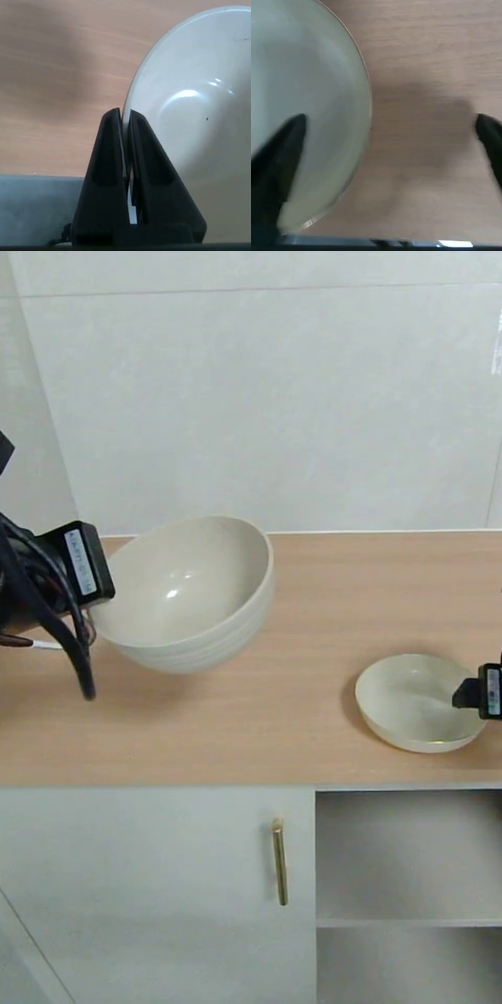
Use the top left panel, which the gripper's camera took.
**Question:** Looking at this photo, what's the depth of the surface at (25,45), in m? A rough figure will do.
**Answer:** 0.25

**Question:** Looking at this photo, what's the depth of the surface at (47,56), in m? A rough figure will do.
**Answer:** 0.26

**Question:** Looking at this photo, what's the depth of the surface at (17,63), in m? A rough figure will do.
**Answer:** 0.24

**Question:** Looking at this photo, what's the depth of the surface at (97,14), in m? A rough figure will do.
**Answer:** 0.30

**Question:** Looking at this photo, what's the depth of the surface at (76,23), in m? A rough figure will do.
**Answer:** 0.28

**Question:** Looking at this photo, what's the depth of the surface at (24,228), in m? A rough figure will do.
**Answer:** 0.81

